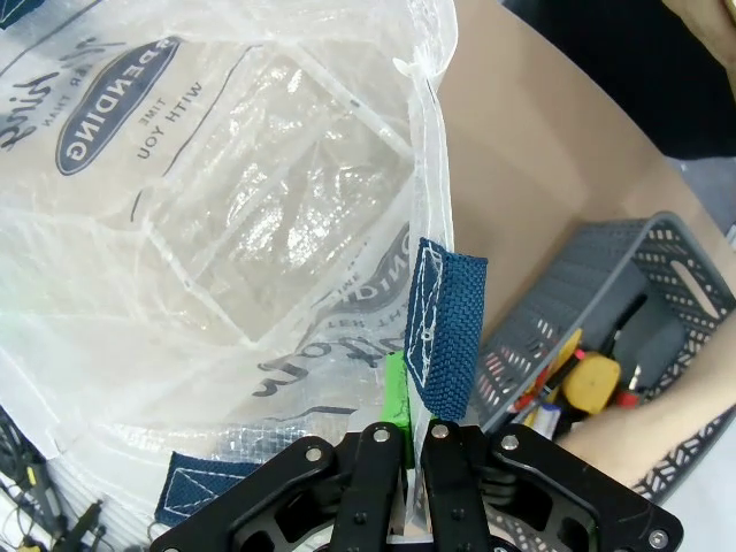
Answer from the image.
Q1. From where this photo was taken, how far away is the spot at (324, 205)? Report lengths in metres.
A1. 0.370 m.

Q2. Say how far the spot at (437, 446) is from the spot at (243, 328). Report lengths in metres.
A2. 0.313 m.

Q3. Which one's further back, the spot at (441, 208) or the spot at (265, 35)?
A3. The spot at (265, 35).

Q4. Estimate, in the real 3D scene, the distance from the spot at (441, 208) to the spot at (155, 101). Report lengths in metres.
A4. 0.339 m.

